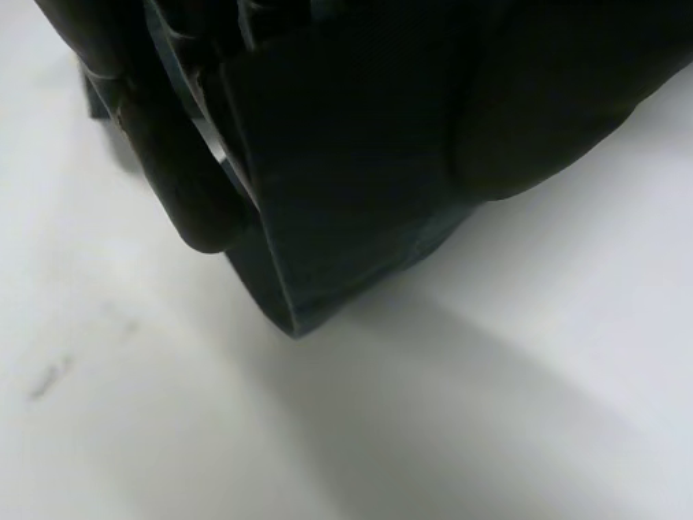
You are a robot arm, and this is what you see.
What's the additional depth of the surface at [56, 71] compared with the surface at [245, 512], in m?

0.243 metres

Is the surface at [18, 403] out past 0.4 metres from the camera? Write 1 for yes and 0 for no.

0

Order the surface at [130, 204] and the surface at [464, 282] by distance to the camera: which is closest?

the surface at [464, 282]

checking depth order, the surface at [49, 501] or the surface at [303, 478] nearer the camera?

the surface at [303, 478]

Let me check the distance from the surface at [49, 501] to the surface at [245, 512]. Report lengths in m.

0.097 metres

Judging from the image, how far is the surface at [130, 204] from the surface at [303, 478], in m?

0.201 metres

